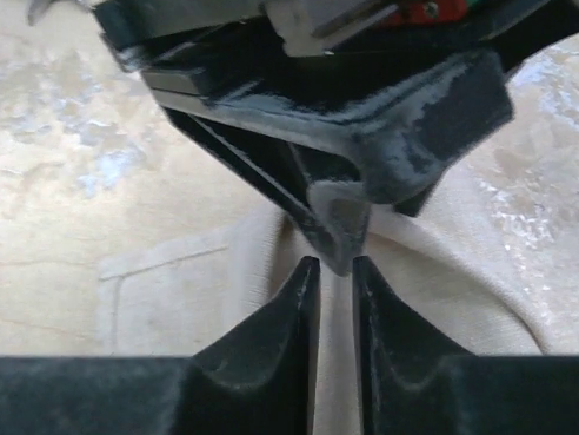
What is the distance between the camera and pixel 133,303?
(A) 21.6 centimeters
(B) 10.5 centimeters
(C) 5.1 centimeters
(A)
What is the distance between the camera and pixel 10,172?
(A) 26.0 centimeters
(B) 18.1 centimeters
(A)
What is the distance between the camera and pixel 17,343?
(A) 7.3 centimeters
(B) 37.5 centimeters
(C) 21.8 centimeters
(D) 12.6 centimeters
(C)
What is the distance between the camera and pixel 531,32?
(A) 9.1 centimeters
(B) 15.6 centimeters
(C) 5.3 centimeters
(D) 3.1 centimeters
(A)
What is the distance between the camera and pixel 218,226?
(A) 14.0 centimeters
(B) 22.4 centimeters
(B)
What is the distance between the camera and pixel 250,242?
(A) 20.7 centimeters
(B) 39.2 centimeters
(A)
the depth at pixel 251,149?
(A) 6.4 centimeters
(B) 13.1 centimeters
(B)
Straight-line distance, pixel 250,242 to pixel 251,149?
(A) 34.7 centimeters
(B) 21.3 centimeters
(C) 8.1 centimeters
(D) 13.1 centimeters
(C)
